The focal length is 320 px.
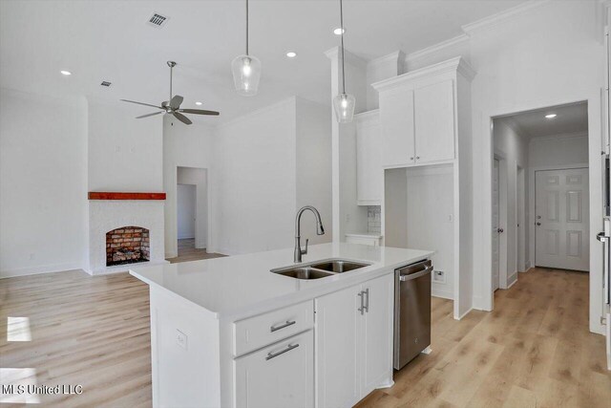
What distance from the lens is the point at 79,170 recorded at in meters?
6.40

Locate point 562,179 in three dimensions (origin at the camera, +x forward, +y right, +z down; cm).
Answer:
(631, 500, -48)

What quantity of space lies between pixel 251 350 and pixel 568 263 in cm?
717

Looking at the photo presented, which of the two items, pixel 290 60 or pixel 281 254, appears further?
pixel 290 60

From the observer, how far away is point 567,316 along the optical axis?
11.9 feet

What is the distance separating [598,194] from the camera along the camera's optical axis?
10.1 ft

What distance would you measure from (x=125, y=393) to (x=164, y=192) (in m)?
5.67

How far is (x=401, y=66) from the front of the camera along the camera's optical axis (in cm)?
458

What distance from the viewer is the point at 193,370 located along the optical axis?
1460 millimetres

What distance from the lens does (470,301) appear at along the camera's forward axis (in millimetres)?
3867

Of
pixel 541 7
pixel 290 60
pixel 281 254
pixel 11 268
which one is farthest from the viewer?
pixel 11 268

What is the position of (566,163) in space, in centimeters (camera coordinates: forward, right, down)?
(623, 501, -77)

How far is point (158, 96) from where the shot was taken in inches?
240

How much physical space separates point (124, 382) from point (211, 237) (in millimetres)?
6143

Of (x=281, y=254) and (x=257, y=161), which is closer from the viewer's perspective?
(x=281, y=254)

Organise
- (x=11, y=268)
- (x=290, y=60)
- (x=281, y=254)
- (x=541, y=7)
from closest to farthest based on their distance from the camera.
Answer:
1. (x=281, y=254)
2. (x=541, y=7)
3. (x=290, y=60)
4. (x=11, y=268)

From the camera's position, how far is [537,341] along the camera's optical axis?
2975 mm

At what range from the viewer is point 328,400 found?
1750 millimetres

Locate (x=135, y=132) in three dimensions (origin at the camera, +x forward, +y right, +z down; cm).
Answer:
(675, -354, -149)

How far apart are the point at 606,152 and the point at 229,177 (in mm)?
6769

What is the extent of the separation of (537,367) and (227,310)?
2.58m

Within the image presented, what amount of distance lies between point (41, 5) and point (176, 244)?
5538 mm

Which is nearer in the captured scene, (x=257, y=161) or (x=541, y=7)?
(x=541, y=7)
